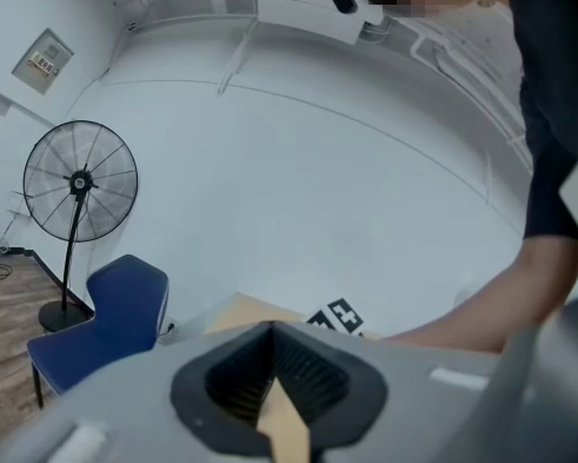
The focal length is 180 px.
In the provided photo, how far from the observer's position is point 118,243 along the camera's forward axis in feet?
3.014

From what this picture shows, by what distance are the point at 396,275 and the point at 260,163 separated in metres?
1.171

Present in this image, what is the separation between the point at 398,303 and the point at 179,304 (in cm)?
146.7

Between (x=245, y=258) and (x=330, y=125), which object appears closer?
(x=245, y=258)

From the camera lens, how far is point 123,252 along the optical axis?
36.14 inches

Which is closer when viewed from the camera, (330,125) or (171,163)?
(171,163)

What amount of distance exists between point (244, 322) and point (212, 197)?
759 mm

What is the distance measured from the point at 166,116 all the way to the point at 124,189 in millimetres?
656

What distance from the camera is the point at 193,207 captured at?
39.84 inches

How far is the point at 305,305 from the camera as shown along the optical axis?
1.042 metres

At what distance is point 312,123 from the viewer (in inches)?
45.52

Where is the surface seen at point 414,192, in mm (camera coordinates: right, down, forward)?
(949, -289, 1213)

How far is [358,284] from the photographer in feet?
3.605

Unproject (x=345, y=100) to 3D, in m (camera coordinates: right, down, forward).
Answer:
(0.478, -1.040, 1.240)

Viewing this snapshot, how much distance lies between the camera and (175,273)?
0.961 m

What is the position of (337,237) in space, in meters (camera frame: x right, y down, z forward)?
(0.301, 0.036, 1.106)

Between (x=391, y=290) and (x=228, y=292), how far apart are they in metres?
1.068

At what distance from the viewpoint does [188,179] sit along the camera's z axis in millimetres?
1022

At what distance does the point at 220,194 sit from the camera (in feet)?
3.411

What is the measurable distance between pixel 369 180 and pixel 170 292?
59.37 inches

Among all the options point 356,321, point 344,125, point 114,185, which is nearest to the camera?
point 356,321

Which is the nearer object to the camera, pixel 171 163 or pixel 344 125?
pixel 171 163

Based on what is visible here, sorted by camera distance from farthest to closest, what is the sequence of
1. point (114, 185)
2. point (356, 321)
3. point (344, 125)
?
point (344, 125), point (114, 185), point (356, 321)
